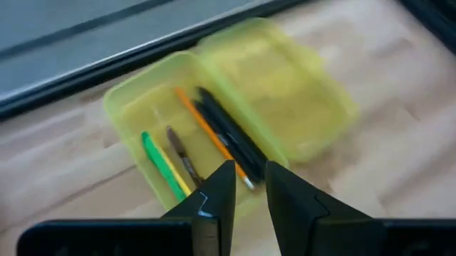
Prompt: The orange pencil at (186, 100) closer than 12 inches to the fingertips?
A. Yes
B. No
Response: A

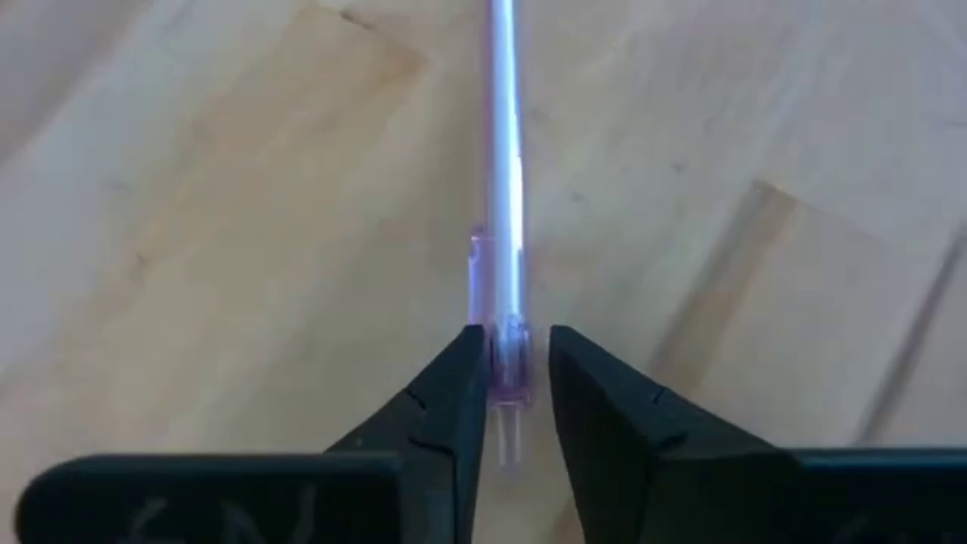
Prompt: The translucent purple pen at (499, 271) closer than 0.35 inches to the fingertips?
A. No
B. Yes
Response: A

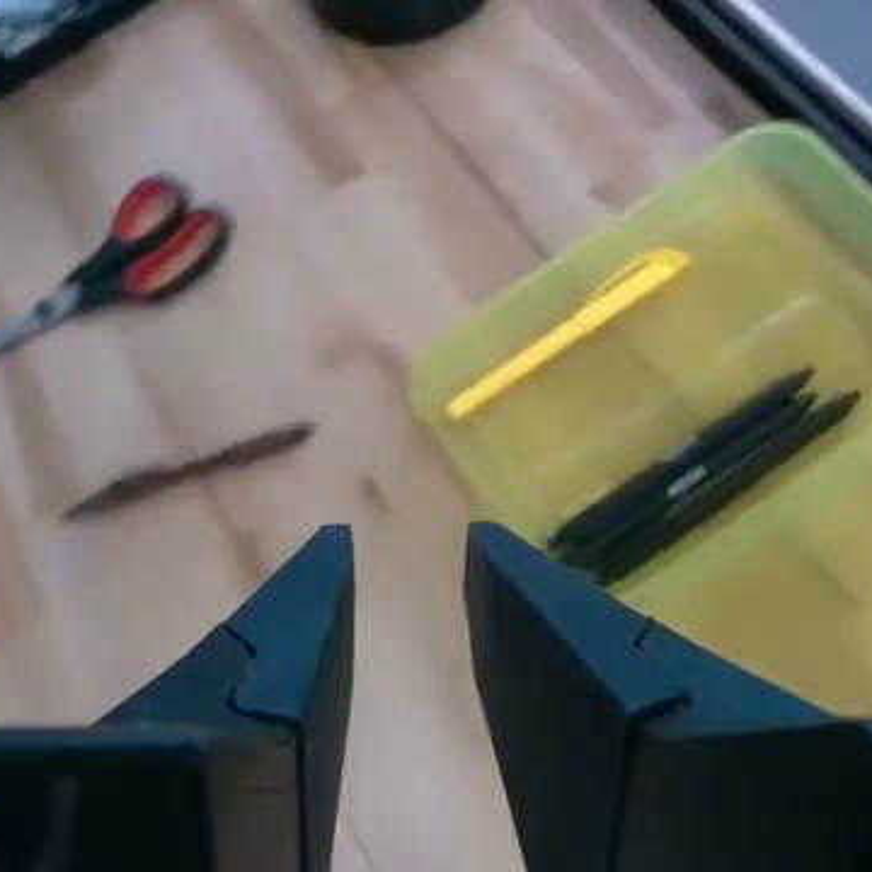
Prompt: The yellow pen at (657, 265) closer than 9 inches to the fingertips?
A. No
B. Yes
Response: A

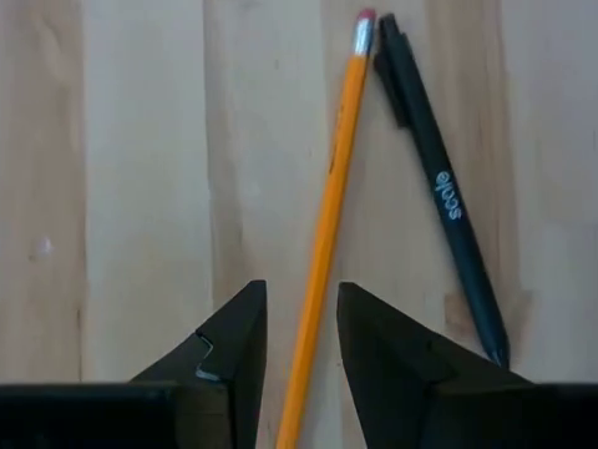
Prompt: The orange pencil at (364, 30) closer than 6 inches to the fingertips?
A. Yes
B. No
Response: A

